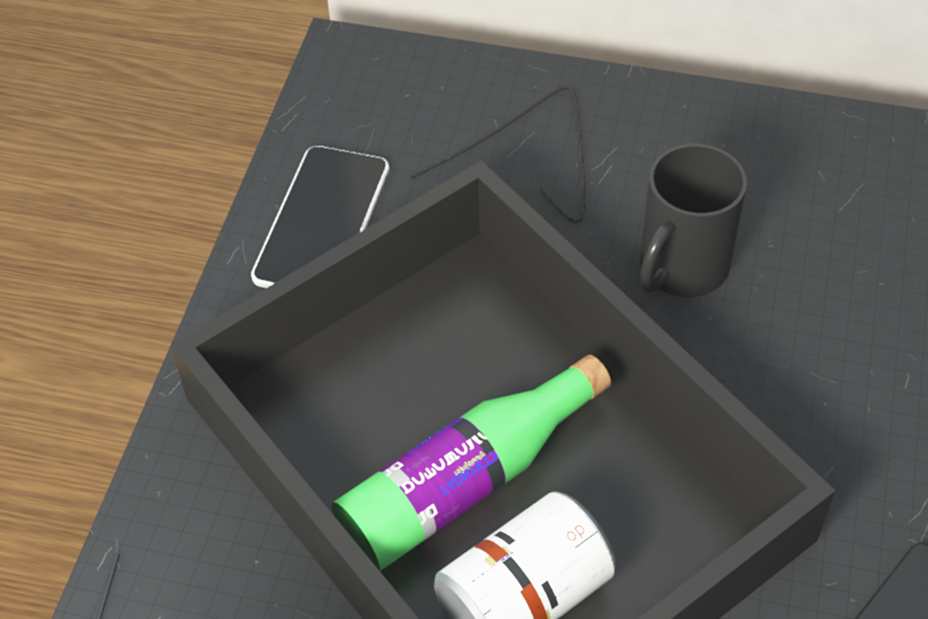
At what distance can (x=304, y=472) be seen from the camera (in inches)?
44.68

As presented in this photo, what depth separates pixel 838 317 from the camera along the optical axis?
1215 millimetres

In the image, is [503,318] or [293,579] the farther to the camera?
[503,318]

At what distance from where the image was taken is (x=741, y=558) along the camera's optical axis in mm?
1004

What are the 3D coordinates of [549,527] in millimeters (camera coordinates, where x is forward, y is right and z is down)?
(1019, 59, 150)

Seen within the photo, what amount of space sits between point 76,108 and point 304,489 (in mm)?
1504

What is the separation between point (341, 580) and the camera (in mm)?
1054

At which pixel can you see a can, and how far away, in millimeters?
(530, 566), 1003 millimeters

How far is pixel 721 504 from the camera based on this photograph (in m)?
1.111

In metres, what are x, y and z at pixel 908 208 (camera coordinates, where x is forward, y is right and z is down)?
(1.283, 0.385, -0.088)

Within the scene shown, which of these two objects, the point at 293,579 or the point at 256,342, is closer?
the point at 293,579

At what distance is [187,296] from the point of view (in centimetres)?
215.2

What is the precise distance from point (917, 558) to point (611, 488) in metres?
0.227

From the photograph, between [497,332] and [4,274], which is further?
[4,274]

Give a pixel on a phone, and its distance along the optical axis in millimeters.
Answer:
(320, 210), 1286 millimeters

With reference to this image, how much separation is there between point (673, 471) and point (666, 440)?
28 mm

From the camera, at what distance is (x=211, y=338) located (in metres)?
1.124

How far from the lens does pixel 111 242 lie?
87.24 inches

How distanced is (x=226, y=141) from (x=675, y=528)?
1410 mm
